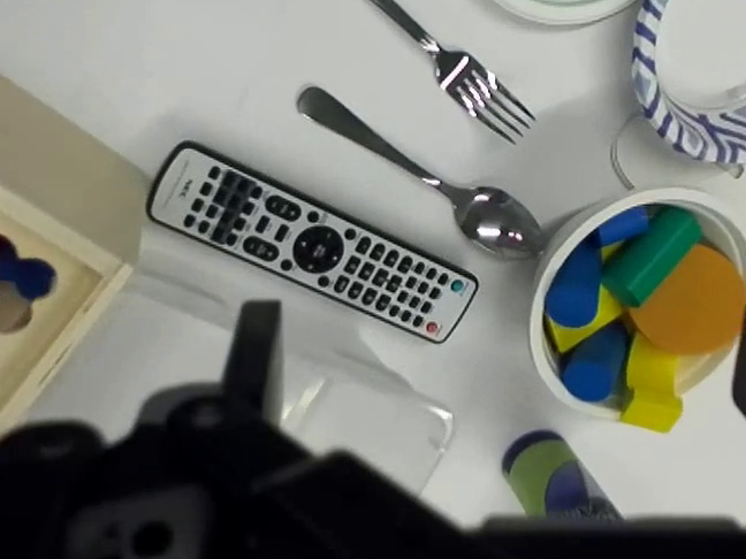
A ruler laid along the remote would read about 0.204 m.
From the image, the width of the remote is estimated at 0.049 m.
